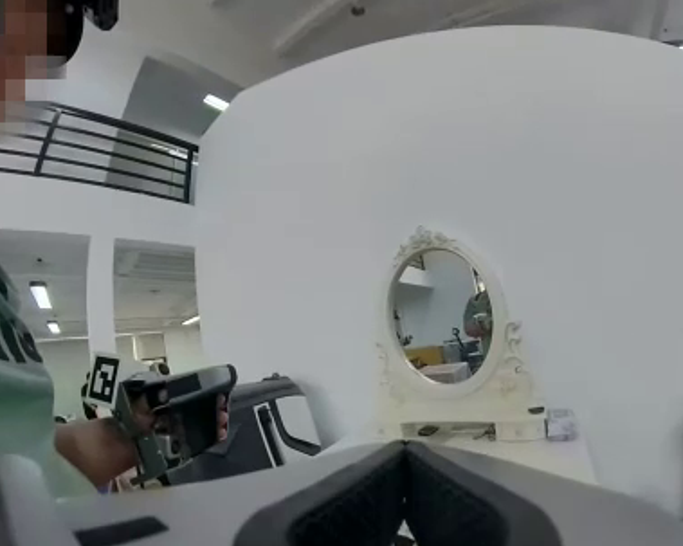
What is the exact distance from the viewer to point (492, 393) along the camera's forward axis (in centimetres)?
84.7

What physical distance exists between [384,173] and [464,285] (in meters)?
0.67

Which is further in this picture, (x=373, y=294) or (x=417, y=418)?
(x=373, y=294)

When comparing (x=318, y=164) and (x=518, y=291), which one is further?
(x=318, y=164)

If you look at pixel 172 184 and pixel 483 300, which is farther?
pixel 172 184

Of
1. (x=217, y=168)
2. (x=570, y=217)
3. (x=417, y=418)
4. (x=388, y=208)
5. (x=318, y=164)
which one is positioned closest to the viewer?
(x=570, y=217)

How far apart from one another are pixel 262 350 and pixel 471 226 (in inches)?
60.59

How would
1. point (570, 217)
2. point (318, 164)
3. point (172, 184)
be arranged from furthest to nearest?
point (172, 184)
point (318, 164)
point (570, 217)

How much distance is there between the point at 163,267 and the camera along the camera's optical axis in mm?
3220

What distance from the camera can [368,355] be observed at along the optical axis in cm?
125.8

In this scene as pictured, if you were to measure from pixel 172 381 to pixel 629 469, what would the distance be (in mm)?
1345

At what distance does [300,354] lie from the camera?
1584 mm

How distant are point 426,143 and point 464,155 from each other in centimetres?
20.4

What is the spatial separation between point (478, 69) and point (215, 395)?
1.55m

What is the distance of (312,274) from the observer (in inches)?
61.22

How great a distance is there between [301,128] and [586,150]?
1.65 metres

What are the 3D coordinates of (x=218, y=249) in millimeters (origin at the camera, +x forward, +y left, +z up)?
(2387, 1071, 216)

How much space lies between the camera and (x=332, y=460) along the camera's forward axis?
0.09 meters

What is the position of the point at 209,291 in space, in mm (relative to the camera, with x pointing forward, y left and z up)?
(2465, 1205, -142)

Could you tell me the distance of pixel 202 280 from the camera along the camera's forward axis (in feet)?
8.53

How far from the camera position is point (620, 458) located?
0.50m

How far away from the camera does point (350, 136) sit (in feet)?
4.89

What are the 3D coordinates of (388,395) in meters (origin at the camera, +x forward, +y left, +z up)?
(1.144, -0.200, -0.558)
